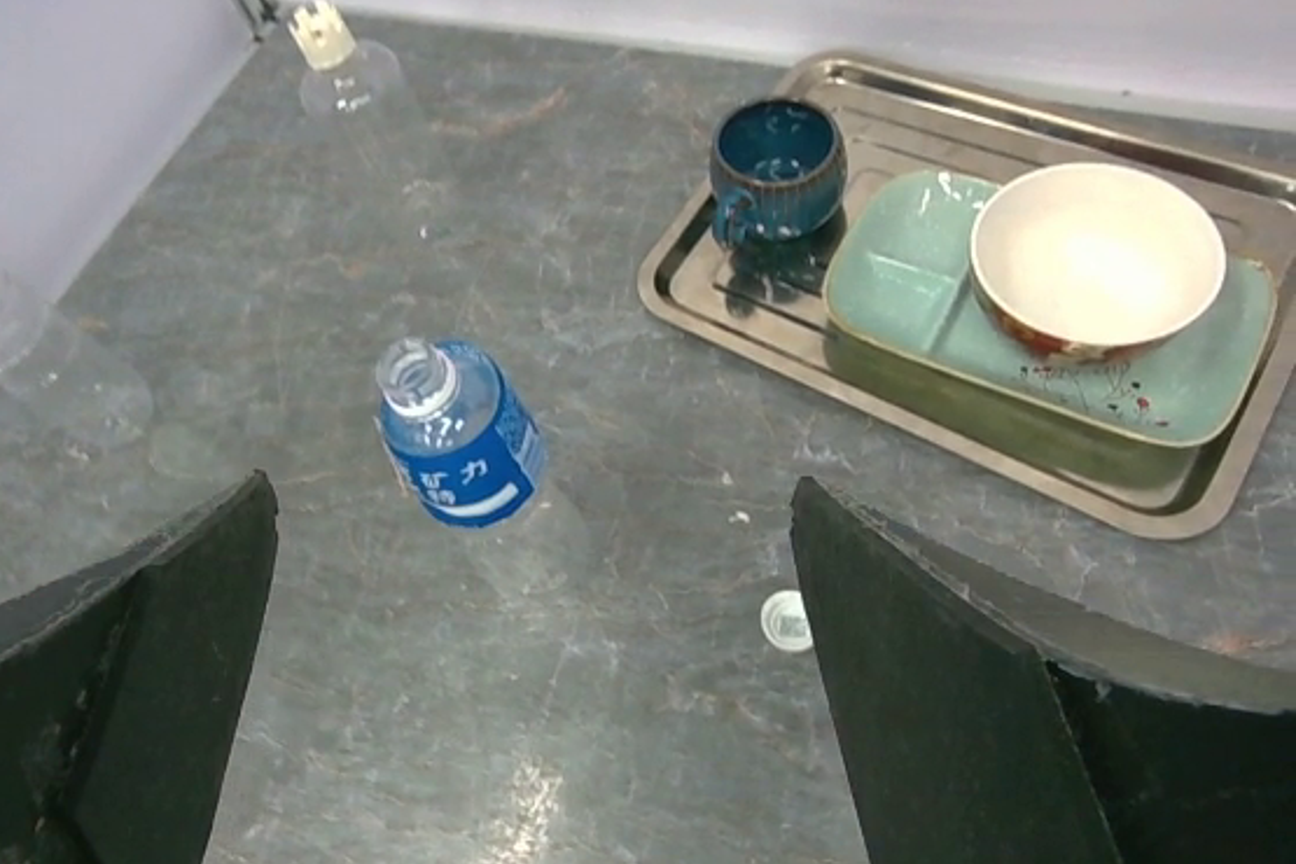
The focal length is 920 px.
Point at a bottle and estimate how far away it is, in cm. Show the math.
Pixel: (456, 440)
Endpoints: (417, 496), (540, 434)
Size in the image = √((540 - 417)² + (496 - 434)²) = 138 px
Actual size ≈ 6.3 cm
Depth = focal length × actual size / size in the image = 920 × 6.3 / 138 = 42.0 cm
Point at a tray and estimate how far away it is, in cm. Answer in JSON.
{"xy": [923, 85], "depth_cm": 63.6}
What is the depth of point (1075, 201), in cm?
49.5
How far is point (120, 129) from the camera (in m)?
0.86
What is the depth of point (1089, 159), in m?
0.58
